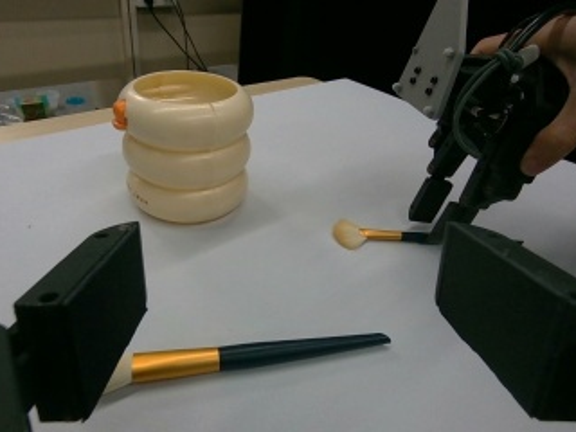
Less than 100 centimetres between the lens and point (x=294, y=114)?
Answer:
yes
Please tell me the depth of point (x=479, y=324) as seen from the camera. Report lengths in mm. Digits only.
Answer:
86
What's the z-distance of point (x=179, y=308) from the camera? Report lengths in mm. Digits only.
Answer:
243
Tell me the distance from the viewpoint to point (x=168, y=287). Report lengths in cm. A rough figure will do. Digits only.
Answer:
26
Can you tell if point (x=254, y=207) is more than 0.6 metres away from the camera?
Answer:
no
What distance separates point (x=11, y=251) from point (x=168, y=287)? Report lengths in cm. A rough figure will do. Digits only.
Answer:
12
